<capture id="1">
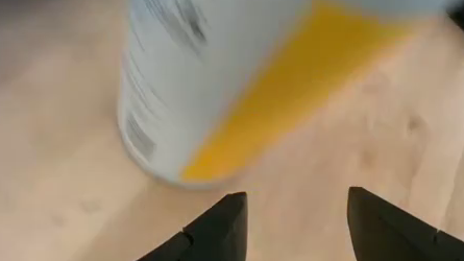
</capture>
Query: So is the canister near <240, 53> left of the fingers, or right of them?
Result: left
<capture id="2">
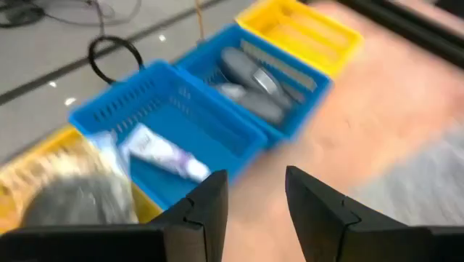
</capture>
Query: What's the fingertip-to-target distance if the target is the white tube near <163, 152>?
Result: 15.8 cm
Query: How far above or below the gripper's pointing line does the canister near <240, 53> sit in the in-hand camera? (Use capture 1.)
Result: 4.5 cm up
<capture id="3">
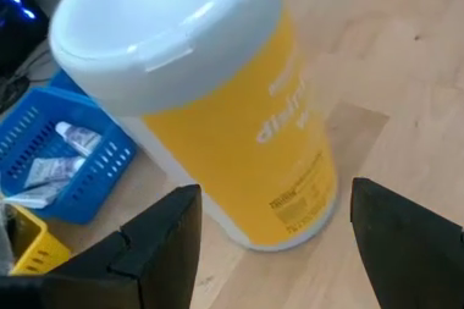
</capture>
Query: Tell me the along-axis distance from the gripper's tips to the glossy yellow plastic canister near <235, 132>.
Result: 7.6 cm
